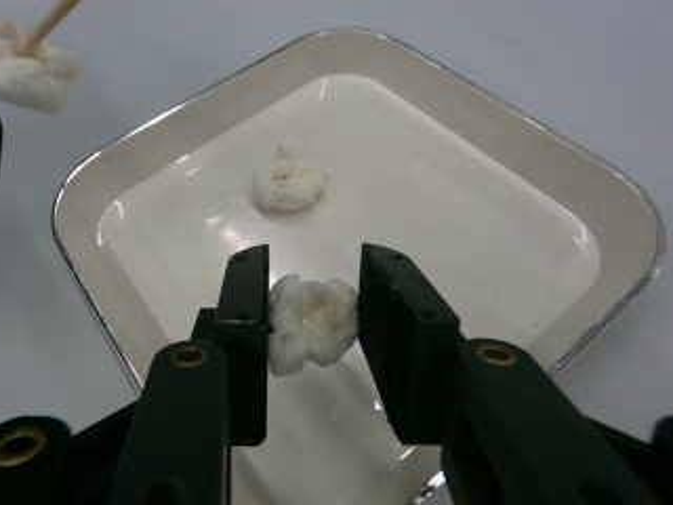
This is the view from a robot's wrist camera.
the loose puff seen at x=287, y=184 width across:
0.02 meters
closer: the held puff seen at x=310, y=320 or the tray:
The held puff
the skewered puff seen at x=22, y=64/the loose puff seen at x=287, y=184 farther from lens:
The loose puff
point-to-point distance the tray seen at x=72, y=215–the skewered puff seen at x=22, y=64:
0.06 meters
